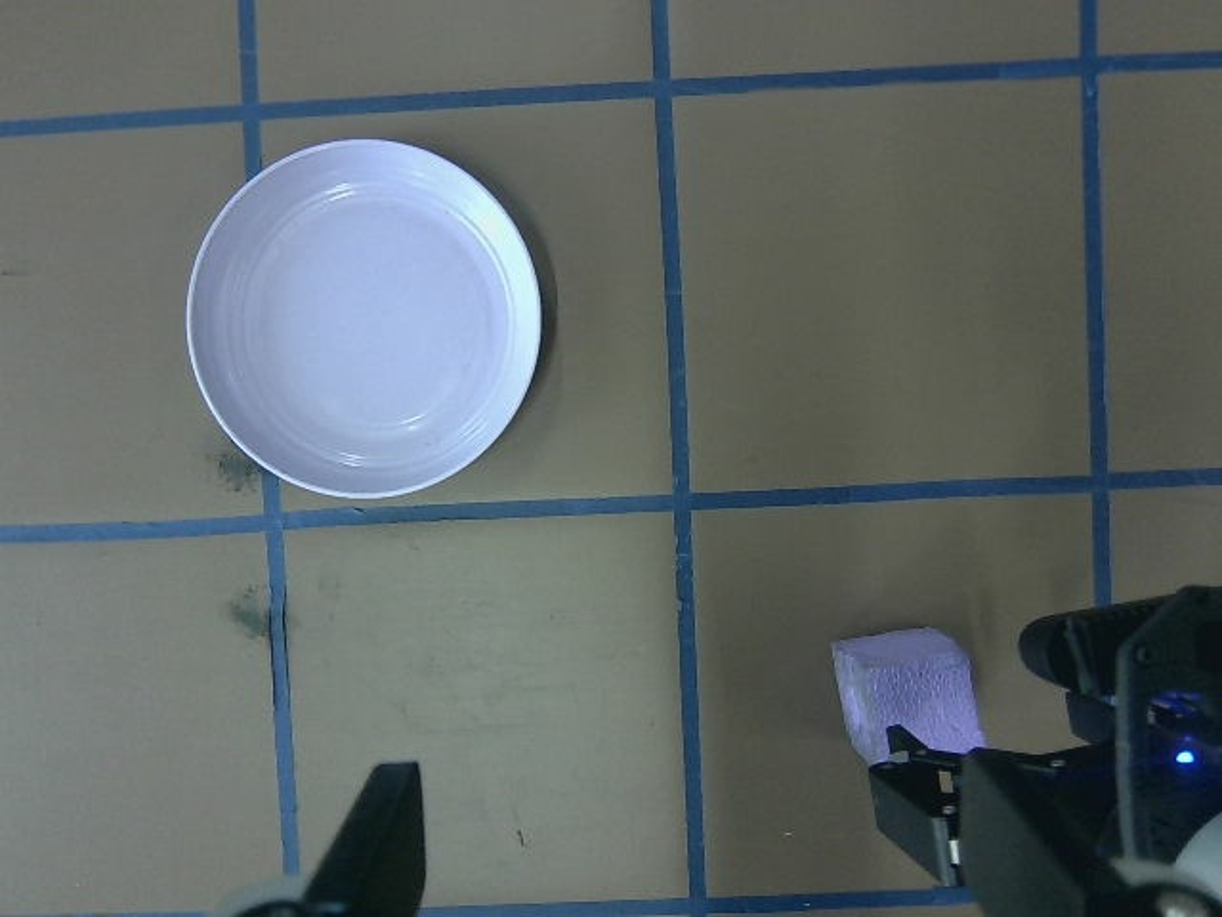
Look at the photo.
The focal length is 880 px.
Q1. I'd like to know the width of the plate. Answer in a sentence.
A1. My estimate is 201 mm.

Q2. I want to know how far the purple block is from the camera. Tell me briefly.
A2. Around 451 mm.

